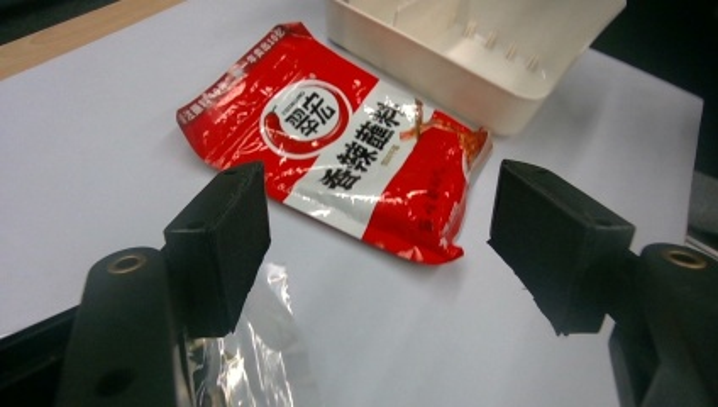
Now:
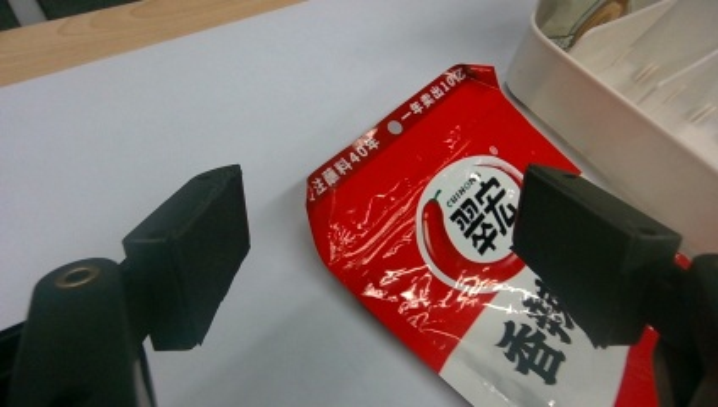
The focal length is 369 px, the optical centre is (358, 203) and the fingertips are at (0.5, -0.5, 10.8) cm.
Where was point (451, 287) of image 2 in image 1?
[289, 158]
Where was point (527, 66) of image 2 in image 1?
[331, 19]
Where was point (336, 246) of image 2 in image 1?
[209, 150]
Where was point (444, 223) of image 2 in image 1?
[280, 124]
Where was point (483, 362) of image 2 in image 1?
[310, 190]
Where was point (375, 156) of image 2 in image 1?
[226, 93]
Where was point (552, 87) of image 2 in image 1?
[350, 29]
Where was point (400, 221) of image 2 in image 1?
[250, 128]
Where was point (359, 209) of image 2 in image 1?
[221, 126]
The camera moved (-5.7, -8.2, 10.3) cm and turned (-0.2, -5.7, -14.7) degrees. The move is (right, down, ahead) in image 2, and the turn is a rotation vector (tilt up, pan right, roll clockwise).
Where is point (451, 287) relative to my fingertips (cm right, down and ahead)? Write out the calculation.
Match in image 1: (289, 158)
Lens distortion: small
Without the rotation = (289, 158) rotated by (0.2, 5.7, 14.7) degrees = (340, 146)
Shift in y = 146 - 287 = -141 px
Pixels from centre = 146 - 203 = -57 px
Depth = (focal length * move down - pixels from centre * move ahead) / shift = (369 * (-8.2) - (-57) * 10.3) / (-141) = (-3025.8 - (-587.1)) / (-141) = -2438.7 / (-141) = 17.3 cm
Right of the camera = (x - centre x) * depth / focal length = (451 - 358) * 17.3 / 369 = 4.4 cm
Down from the camera = (y - centre y) * depth / focal length = (287 - 203) * 17.3 / 369 = 3.9 cm
Offset = (right, down, depth) - fingertips = (4.4, 3.9, 17.3) - (0.5, -0.5, 10.8) = (3.9, 4.4, 6.5) cm
Is that point where the fingertips would close? no
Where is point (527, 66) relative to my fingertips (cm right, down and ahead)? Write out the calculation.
Match in image 1: (331, 19)
Lens distortion: small
Without the rotation = (331, 19) rotated by (0.2, 5.7, 14.7) degrees = (415, 21)
Shift in x = 415 - 527 = -112 px
Pixels from centre = 415 - 358 = 57 px
Depth = (focal length * move right - pixels from centre * move ahead) / shift = (369 * (-5.7) - 57 * 10.3) / (-112) = (-2103.3 - 587.1) / (-112) = -2690.4 / (-112) = 24.0 cm
Right of the camera = (x - centre x) * depth / focal length = (527 - 358) * 24.0 / 369 = 11.0 cm
Down from the camera = (y - centre y) * depth / focal length = (66 - 203) * 24.0 / 369 = -8.9 cm
Offset = (right, down, depth) - fingertips = (11.0, -8.9, 24.0) - (0.5, -0.5, 10.8) = (10.5, -8.4, 13.2) cm
Is that point where the fingertips would close? no
